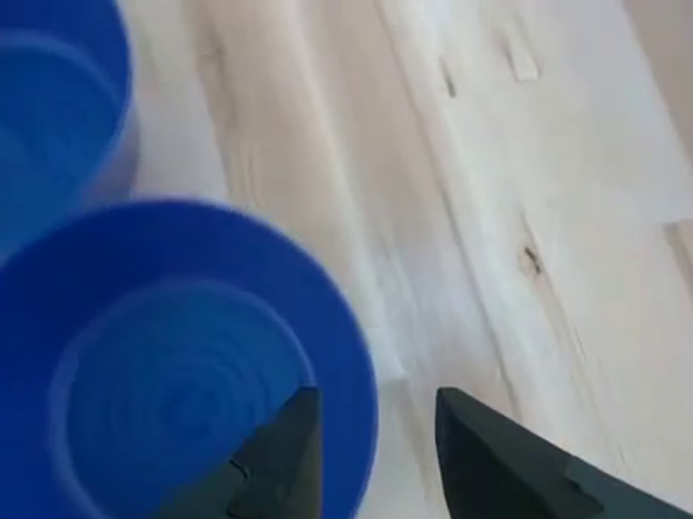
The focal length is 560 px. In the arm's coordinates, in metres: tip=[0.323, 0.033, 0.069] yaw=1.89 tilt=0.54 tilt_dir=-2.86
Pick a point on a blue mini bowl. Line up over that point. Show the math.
Blue mini bowl: at (140, 338)
Going straight down, the gripper lands at: (352, 409)
Error right in the image: about -0.072 m
Error up in the image: about 0.023 m
Image right, in the arm's axes = (cos(yaw), sin(yaw)) = (cos(1.89), sin(1.89)) = (-0.314, 0.949)
Image up, in the arm's axes = (-sin(yaw), cos(yaw)) = (-0.949, -0.314)
Move = error right * image right + error up * image up = -0.072 * (-0.314, 0.949) + 0.023 * (-0.949, -0.314) = (0.001, -0.076) m
New position = tip + move = (0.323, 0.033) + (0.001, -0.076) = (0.324, -0.043) m
Length of the move = sqrt(0.001^2 + (-0.076)^2) = 0.076 m
Lined up to begin with (within 0.02 m)? 0.076 >= 0.02, so no
